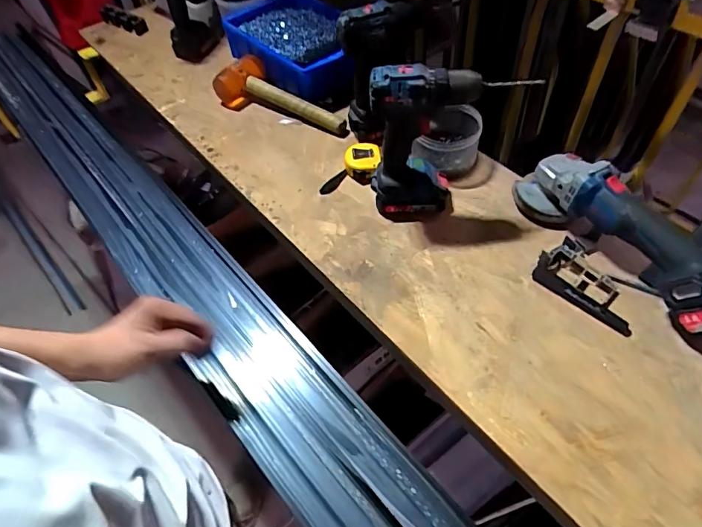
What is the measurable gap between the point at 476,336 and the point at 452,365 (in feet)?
0.175

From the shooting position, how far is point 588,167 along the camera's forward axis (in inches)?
25.38

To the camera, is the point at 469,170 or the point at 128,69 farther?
the point at 128,69

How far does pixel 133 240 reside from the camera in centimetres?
75.9

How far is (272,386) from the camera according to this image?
0.579 meters

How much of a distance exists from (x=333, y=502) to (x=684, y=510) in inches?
14.71

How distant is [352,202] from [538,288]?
32.5 centimetres

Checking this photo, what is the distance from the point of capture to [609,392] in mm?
548

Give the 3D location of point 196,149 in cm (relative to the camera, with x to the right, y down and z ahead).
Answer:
(-30.1, -22.0, 93.1)

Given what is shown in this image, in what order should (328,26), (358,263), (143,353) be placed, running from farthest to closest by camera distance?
(328,26), (358,263), (143,353)

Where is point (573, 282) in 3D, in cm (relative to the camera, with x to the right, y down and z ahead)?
(31.3, 2.8, 64.0)

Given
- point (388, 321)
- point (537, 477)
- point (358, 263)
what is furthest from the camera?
point (358, 263)

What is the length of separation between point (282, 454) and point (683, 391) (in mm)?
483

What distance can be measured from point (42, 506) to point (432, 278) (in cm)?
53.0

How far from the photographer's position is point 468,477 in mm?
853

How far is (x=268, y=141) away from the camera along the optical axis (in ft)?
3.029

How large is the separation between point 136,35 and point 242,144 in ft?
2.016

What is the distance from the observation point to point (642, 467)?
19.56 inches

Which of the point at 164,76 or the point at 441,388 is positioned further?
the point at 164,76

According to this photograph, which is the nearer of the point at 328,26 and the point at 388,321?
the point at 388,321

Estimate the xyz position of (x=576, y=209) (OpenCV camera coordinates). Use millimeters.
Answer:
(323, -76, 656)

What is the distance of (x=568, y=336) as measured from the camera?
0.597 metres

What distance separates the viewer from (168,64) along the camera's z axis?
3.753 feet
